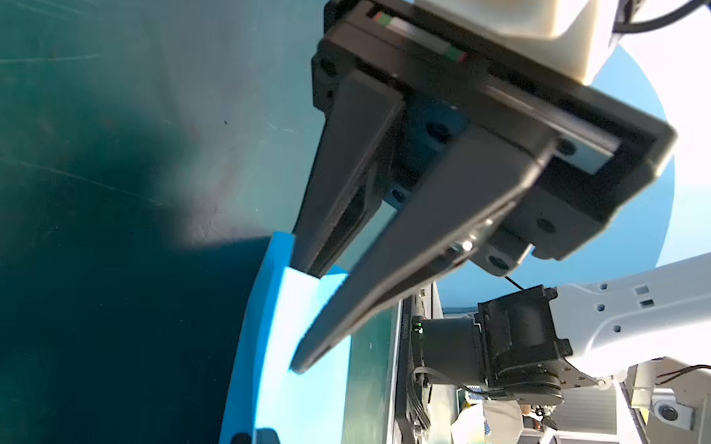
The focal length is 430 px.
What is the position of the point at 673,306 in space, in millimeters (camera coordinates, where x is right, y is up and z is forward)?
(234, -57, 402)

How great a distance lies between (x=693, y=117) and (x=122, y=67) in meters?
0.72

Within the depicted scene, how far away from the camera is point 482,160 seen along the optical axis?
131 mm

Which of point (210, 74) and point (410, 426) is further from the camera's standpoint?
point (410, 426)

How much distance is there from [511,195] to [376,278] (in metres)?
0.04

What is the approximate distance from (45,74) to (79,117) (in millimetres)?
13

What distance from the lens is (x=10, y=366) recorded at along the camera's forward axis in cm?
7.6

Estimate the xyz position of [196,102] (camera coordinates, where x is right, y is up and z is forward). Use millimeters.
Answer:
(-57, 40, 145)

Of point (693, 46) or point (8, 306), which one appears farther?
point (693, 46)

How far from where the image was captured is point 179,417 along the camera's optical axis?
0.12m

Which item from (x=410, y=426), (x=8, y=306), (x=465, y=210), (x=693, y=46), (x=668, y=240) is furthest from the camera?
(x=668, y=240)

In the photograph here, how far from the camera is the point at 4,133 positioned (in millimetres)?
75

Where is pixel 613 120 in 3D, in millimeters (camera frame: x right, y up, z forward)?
(68, 27, 135)

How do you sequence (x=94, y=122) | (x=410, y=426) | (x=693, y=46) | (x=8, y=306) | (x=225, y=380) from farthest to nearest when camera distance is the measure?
1. (x=693, y=46)
2. (x=410, y=426)
3. (x=225, y=380)
4. (x=94, y=122)
5. (x=8, y=306)

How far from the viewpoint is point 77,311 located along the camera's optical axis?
0.09 m

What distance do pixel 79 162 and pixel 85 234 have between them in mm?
17

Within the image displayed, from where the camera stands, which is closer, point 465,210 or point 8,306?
point 8,306

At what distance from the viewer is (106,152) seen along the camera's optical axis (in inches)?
4.03

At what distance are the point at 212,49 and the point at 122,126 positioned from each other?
0.208 feet

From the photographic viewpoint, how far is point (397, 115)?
5.53 inches

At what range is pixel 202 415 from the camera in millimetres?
136

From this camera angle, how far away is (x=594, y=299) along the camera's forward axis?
1.412 feet

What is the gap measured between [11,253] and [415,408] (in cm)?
38.8
